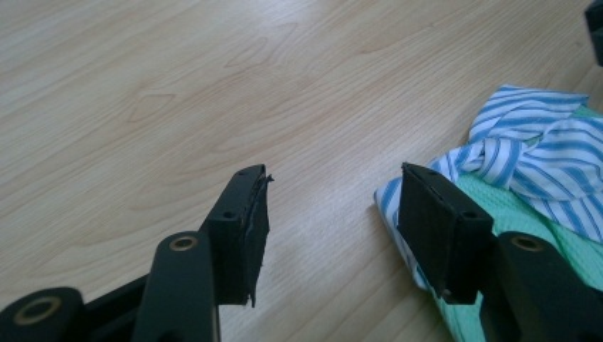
How far is the striped cloth @ x=531, y=146 from where the picture was taken? Measure in mm. Just the number.
Answer: 153
quick check: the surface at x=482, y=278 or the surface at x=215, y=121 closer to cam?
Answer: surface at x=482, y=278
Between the surface at x=148, y=195 and the surface at x=252, y=53, which is at greater depth?
Answer: surface at x=252, y=53
Which sits further from the lens, the surface at x=354, y=20 or the surface at x=215, y=110?
Answer: surface at x=354, y=20
